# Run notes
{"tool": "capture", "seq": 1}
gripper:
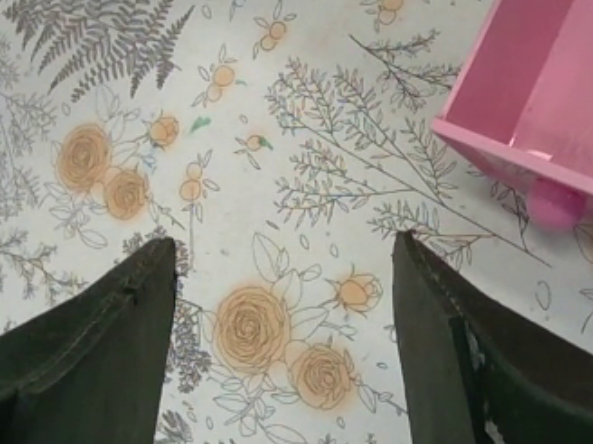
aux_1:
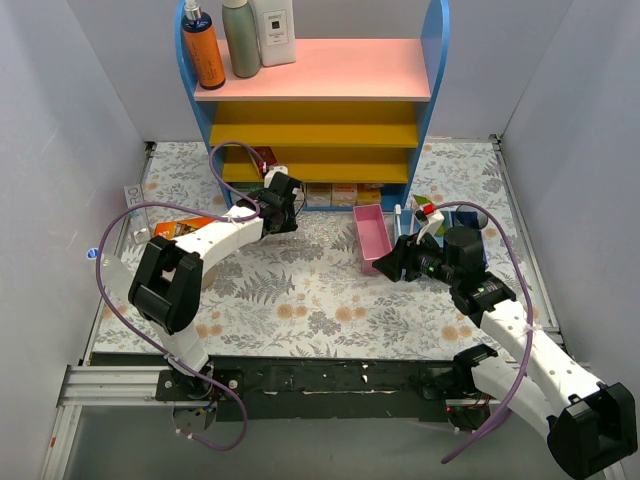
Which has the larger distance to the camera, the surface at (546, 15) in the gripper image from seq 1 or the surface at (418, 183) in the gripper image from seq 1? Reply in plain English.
The surface at (418, 183) in the gripper image from seq 1, it's more distant.

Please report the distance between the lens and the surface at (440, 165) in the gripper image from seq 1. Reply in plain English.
Approximately 11.8 in.

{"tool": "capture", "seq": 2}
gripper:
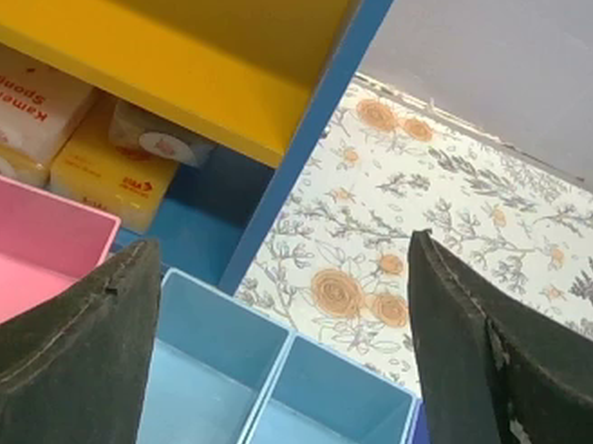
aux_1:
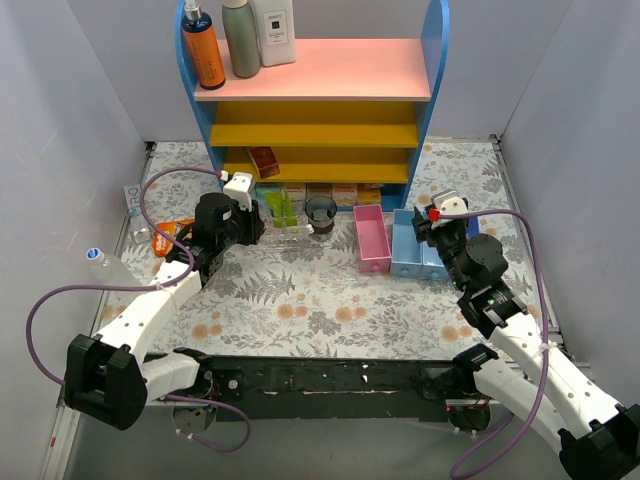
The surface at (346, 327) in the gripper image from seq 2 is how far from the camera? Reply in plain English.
Roughly 19.1 in from the viewpoint.

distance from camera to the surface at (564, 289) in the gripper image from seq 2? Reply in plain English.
23.0 in, roughly.

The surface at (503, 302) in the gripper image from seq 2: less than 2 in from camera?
no

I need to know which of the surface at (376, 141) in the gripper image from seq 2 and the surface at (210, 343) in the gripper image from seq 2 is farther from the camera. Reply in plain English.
Farther: the surface at (376, 141) in the gripper image from seq 2

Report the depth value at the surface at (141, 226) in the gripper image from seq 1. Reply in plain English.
14.5 in from the camera.

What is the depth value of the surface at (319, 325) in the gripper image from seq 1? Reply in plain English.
Roughly 12.4 in.

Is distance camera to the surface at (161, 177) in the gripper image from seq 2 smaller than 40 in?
yes

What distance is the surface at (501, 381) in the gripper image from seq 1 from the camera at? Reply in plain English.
Estimated at 3.1 in.

